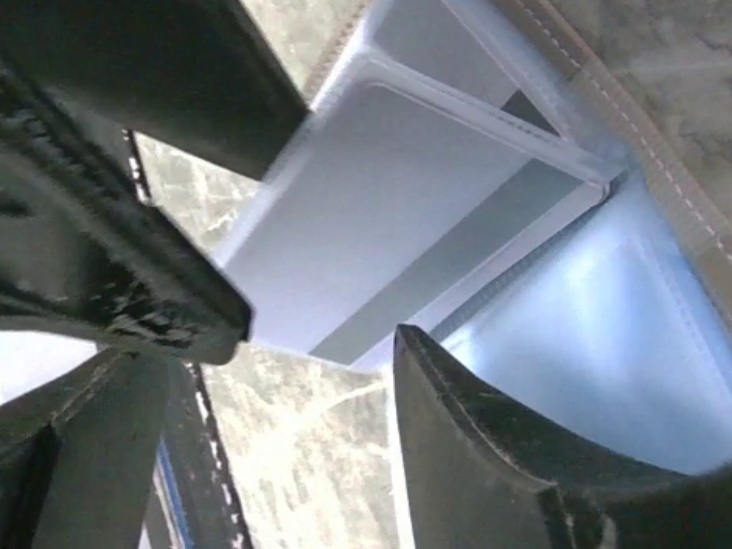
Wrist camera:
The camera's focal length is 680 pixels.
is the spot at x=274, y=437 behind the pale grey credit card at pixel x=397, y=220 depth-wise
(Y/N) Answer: Y
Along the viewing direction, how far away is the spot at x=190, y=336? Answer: Approximately 9.6cm
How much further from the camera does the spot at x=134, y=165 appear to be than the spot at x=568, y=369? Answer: Approximately 17.8cm
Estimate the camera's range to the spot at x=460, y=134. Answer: Approximately 11.9cm
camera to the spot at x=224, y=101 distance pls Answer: Approximately 12.1cm
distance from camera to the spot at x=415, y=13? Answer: Approximately 14.4cm
